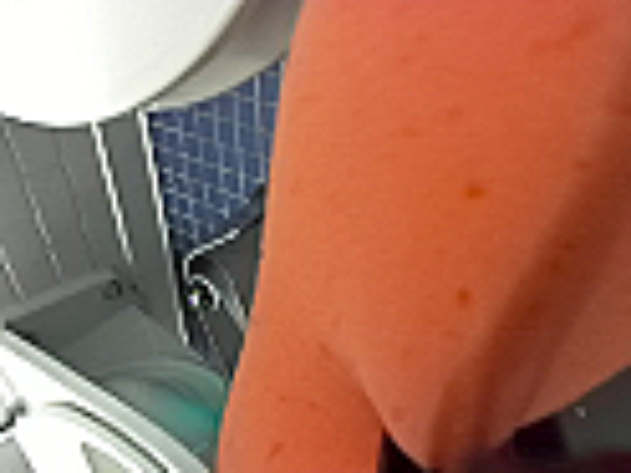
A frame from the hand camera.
How far back from the lens is the surface at (175, 450) in centimeters? Number only.
64.3
From where this photo was taken, how far away is the surface at (170, 150) in centimeters? Number only.
99.5
What's the depth of the surface at (12, 144) in this frame in centimeters? Number only.
81.9
between the surface at (73, 200) and the surface at (145, 404) which is further from camera
surface at (73, 200)
What's the distance from my viewpoint to the surface at (139, 445) in centimeters? Number only.
66.1
What depth does the camera see the surface at (190, 445) at in centimeters? Number only.
68.5
